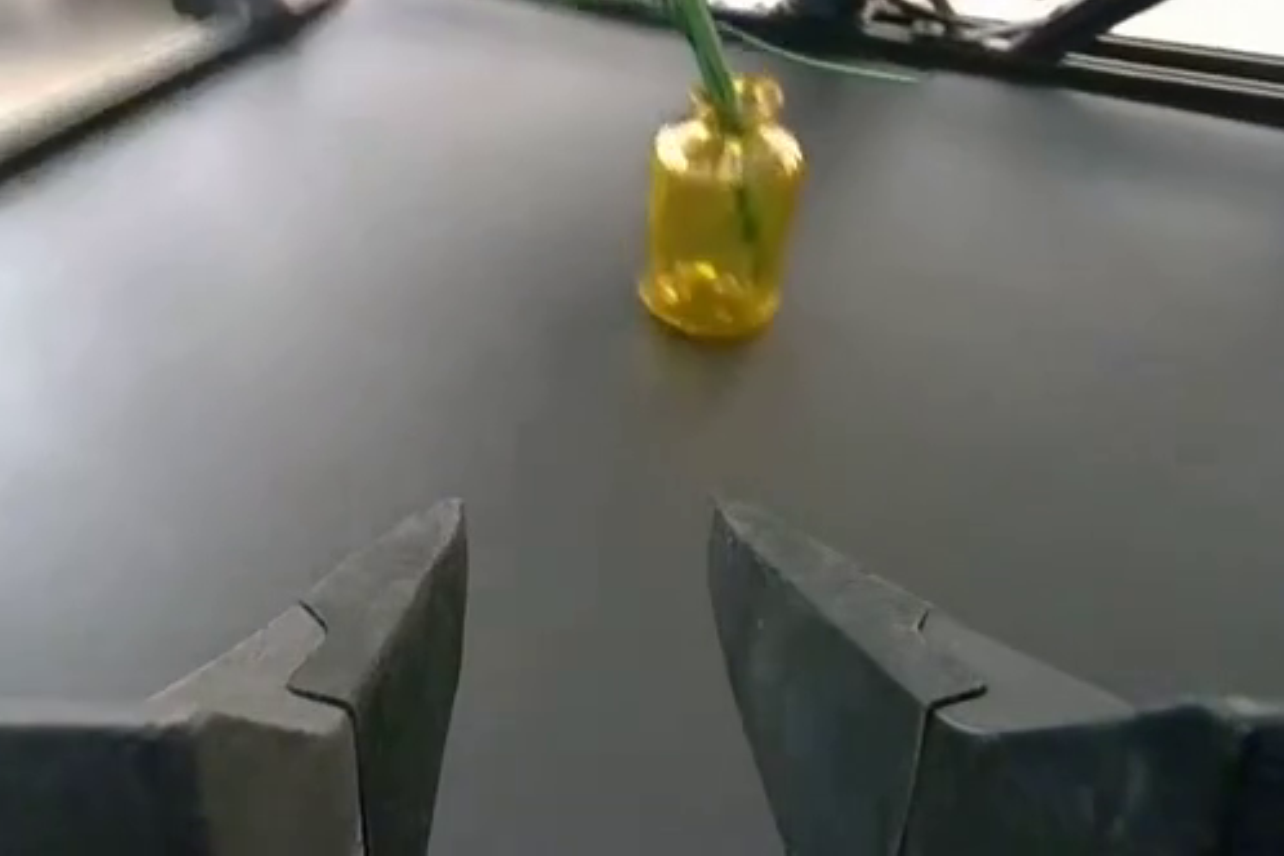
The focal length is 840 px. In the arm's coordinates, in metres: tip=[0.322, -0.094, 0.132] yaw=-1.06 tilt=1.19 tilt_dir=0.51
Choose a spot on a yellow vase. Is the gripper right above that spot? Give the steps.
Yellow vase: pixel (723, 212)
Spot straight below the gripper: below the picture
Offset right in the picture ≈ 0.066 m
Offset up in the picture ≈ 0.222 m
Picture right, in the arm's axes = (cos(yaw), sin(yaw)) = (cos(-1.06), sin(-1.06)) = (0.489, -0.872)
Picture up, in the arm's axes = (-sin(yaw), cos(yaw)) = (0.872, 0.489)
Move = offset right · picture right + offset up · picture up = 0.066 · (0.489, -0.872) + 0.222 · (0.872, 0.489) = (0.226, 0.051) m
Goal = tip + move = (0.322, -0.094) + (0.226, 0.051) = (0.548, -0.043) m
Length of the move = √(0.226² + 0.051²) = 0.232 m
Lined up (within 0.02 m)? 0.232 ≥ 0.02, so no
